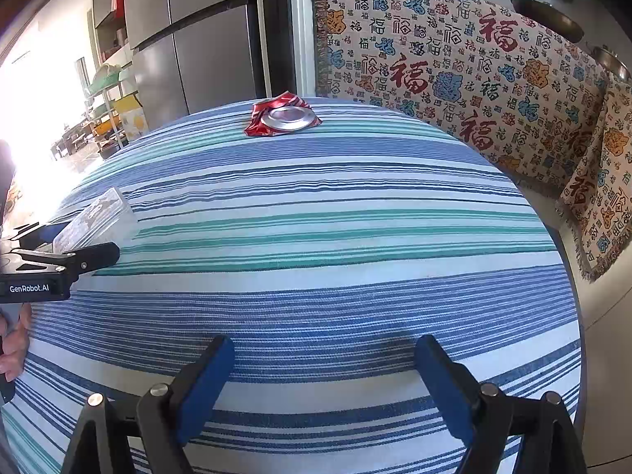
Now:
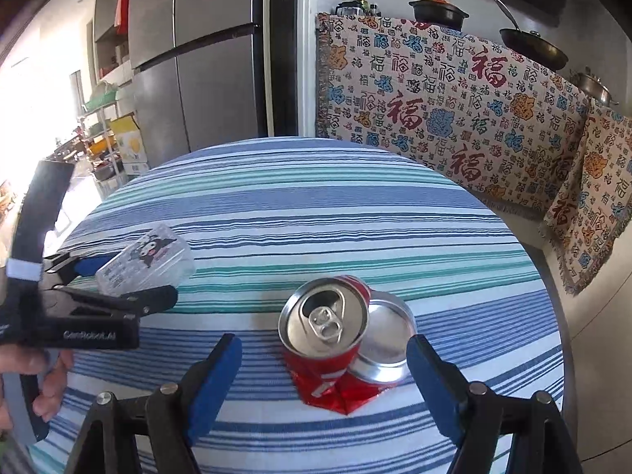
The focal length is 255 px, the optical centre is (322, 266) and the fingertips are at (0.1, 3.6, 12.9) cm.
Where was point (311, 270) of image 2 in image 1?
[252, 225]
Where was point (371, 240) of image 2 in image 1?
[334, 190]
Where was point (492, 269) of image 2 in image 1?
[494, 232]
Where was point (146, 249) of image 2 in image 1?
[93, 212]
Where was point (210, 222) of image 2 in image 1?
[166, 182]
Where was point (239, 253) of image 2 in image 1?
[182, 211]
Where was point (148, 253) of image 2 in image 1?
[93, 215]
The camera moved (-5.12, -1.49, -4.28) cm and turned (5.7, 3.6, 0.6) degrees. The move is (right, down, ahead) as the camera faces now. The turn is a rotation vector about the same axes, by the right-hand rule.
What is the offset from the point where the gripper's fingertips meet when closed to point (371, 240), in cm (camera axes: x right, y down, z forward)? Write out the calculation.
In image 1: (334, 190)
Lens distortion: small
With the camera's turn undone = (334, 190) rotated by (-5.7, -3.6, -0.6) degrees = (317, 217)
Disparity in x = 317 − 371 = -54 px
Pixels from centre = 317 − 322 = -5 px
Depth = (focal length × move right − pixels from centre × move ahead) ÷ disparity = (255 × (-5.12) − (-5) × (-4.28)) ÷ (-54) = (-1305.6 − 21.4) ÷ (-54) = -1327 ÷ (-54) = 24.6 cm
Right of the camera ≈ 4.9 cm
Down from the camera ≈ -2.6 cm
Offset = (right, down, depth) − fingertips = (4.9, -2.6, 24.6) − (0.1, 3.6, 12.9) = (4.8, -6.2, 11.7) cm
Would closing now pinch that exact spot? no
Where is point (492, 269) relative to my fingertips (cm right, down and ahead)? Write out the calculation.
In image 1: (494, 232)
Lens distortion: too large to triangulate
Depth by eye ≈ 22.0 cm
Right of the camera ≈ 17.5 cm
Down from the camera ≈ 0.3 cm
Offset = (right, down, depth) − fingertips = (17.5, 0.3, 22.0) − (0.1, 3.6, 12.9) = (17.4, -3.3, 9.1) cm
Would closing now pinch that exact spot? no
